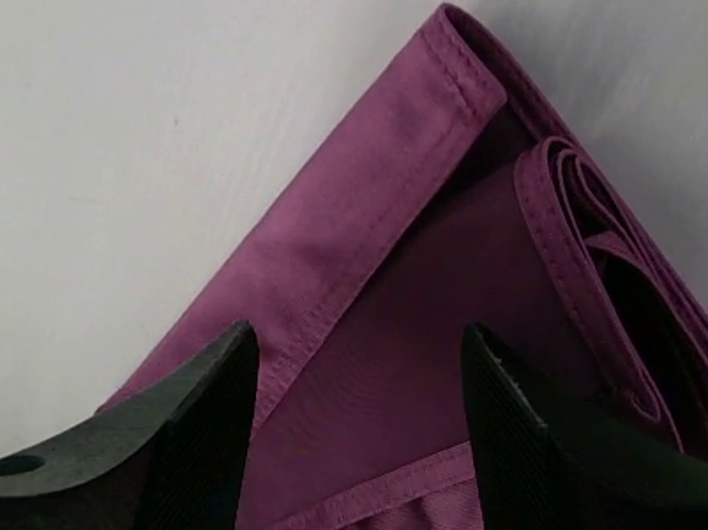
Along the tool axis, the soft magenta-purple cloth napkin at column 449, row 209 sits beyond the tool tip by 2.1 centimetres.
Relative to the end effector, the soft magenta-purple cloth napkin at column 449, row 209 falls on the right.
